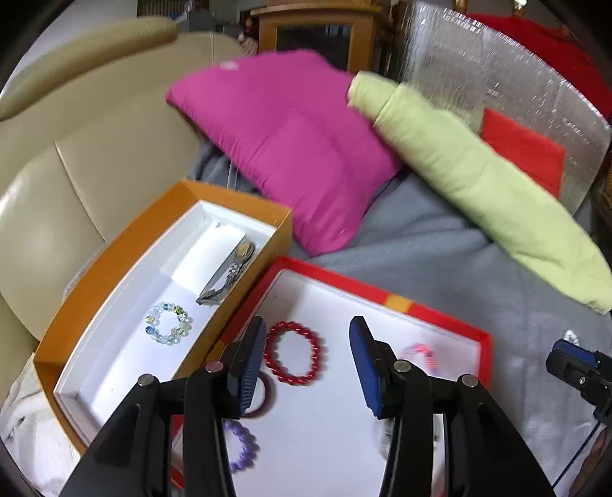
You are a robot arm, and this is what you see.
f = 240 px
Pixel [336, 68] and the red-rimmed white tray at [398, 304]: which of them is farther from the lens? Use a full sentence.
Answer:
In this photo, of pixel [336, 68] and the red-rimmed white tray at [398, 304], the more distant one is pixel [336, 68].
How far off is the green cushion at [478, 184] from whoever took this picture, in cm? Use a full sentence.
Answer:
The green cushion at [478, 184] lies at roughly 28.5 centimetres from the camera.
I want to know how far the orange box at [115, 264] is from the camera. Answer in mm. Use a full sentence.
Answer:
From where the picture was taken, the orange box at [115, 264] is about 232 millimetres away.
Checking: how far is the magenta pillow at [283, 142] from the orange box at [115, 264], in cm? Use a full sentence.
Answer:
As the crow flies, the magenta pillow at [283, 142] to the orange box at [115, 264] is 27.4 centimetres.
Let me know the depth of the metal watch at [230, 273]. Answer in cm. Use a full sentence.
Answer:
The camera sees the metal watch at [230, 273] at a depth of 26.7 centimetres.
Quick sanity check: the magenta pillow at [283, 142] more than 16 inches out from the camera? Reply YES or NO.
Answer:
NO.
